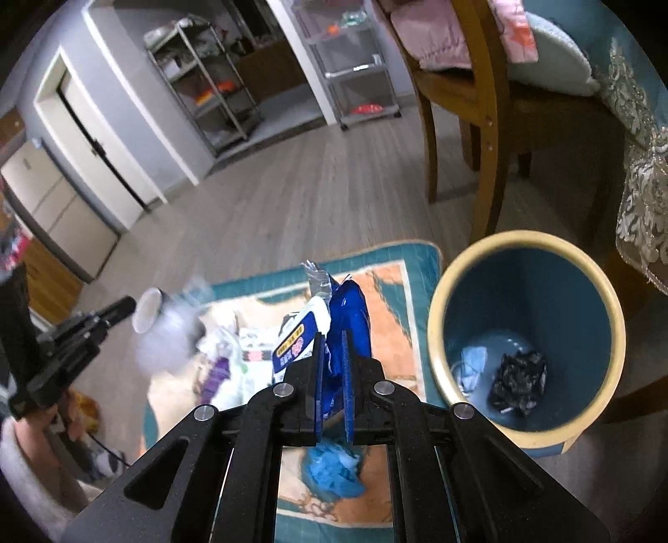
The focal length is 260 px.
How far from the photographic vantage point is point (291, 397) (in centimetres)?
7.4

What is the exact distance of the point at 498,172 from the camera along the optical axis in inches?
11.54

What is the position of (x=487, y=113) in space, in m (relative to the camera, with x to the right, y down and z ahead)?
(0.197, -0.209, 0.240)

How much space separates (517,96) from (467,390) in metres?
0.485

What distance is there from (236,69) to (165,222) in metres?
1.597

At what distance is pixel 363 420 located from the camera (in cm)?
6.8

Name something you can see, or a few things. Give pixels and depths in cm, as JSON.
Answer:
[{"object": "purple bottle", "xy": [217, 372], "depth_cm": 31.5}, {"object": "pale blue mask", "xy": [471, 359], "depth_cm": 41.8}, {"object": "blue crumpled glove", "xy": [334, 468], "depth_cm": 20.3}]

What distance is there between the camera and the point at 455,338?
16.51 inches

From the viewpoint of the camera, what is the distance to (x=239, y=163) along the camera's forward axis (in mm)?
1569

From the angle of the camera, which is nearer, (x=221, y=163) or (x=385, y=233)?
(x=385, y=233)

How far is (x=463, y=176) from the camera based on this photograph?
2.457ft

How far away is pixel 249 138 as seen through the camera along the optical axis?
187.8cm

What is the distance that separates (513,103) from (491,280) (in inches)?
9.88

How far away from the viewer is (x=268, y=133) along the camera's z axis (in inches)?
69.47

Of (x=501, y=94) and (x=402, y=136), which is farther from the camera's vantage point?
(x=402, y=136)

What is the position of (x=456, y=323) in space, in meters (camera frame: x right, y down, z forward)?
(0.193, 0.076, 0.374)

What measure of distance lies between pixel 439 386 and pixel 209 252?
104.4 cm
